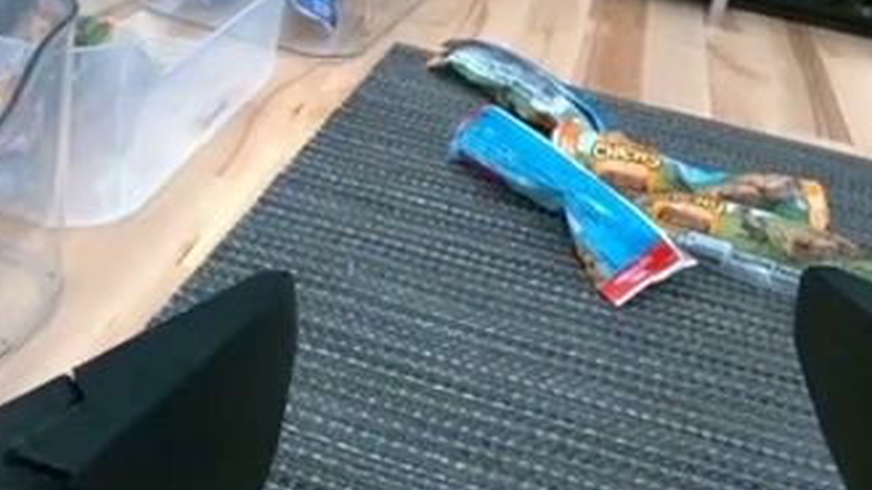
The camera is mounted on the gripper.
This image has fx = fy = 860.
axial distance tip to the wrapper at column 632, row 258: 223 millimetres
lateral move to align with the wrapper at column 632, row 258: right: 54 millimetres
